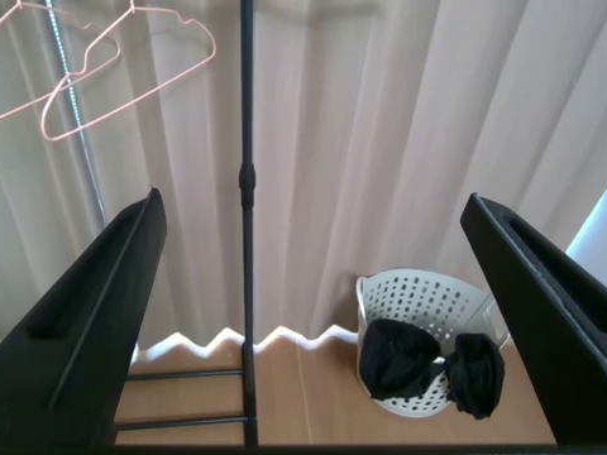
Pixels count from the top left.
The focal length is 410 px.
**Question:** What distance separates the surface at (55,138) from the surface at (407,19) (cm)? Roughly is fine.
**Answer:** 81

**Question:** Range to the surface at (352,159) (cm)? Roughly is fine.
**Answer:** 105

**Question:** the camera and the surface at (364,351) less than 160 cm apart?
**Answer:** Yes

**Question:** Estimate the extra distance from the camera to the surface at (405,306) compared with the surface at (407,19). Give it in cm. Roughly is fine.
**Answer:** 62

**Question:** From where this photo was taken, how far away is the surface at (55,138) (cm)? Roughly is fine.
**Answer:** 89

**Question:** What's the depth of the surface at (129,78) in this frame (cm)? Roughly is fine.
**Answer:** 88

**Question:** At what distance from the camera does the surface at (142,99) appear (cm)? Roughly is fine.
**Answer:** 90

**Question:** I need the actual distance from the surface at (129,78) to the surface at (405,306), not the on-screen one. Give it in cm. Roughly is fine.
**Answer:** 112

